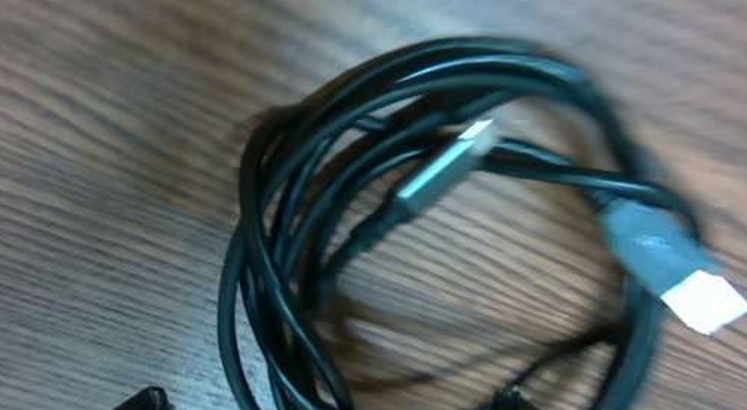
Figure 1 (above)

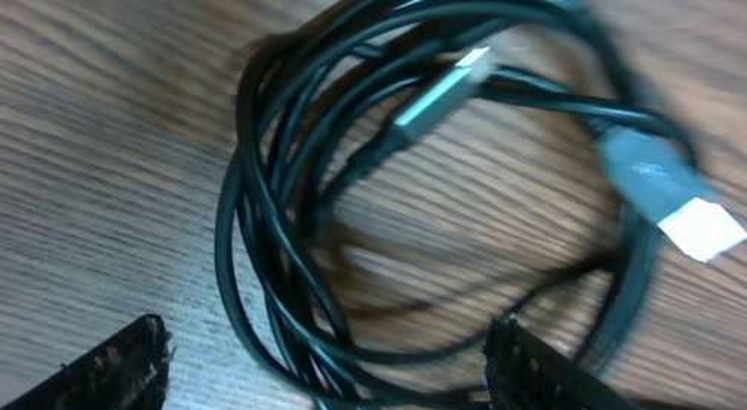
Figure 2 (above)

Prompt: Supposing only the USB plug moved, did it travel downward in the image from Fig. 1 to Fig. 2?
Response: no

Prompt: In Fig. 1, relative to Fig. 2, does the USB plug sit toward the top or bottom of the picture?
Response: bottom

